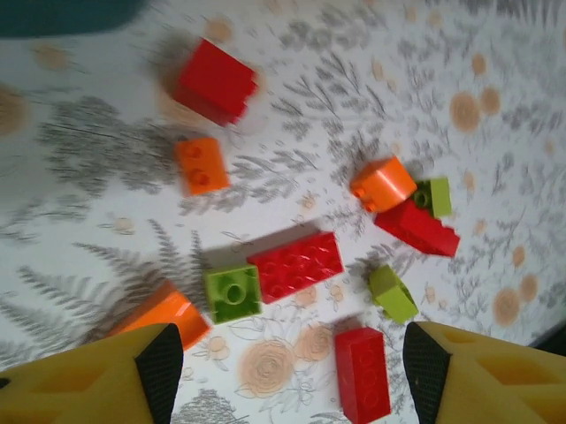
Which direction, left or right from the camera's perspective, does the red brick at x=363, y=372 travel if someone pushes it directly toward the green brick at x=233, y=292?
Left.
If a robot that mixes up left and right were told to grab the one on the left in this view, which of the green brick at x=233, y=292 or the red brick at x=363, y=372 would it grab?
The red brick.
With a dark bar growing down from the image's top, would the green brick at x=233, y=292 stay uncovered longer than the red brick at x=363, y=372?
No.
